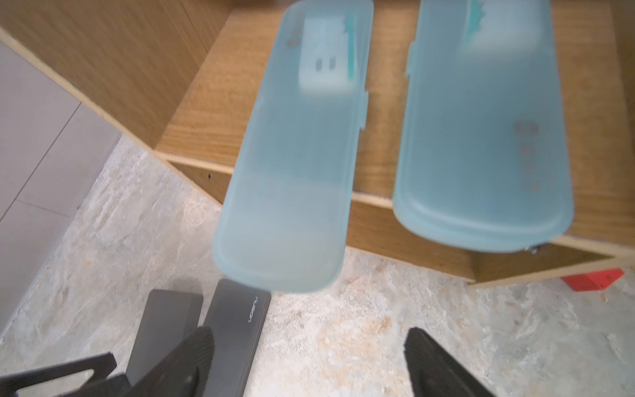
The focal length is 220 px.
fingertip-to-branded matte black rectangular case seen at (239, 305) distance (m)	0.22
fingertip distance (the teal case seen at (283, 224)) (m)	0.06
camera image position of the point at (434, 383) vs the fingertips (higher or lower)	lower
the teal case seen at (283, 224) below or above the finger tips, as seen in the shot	above
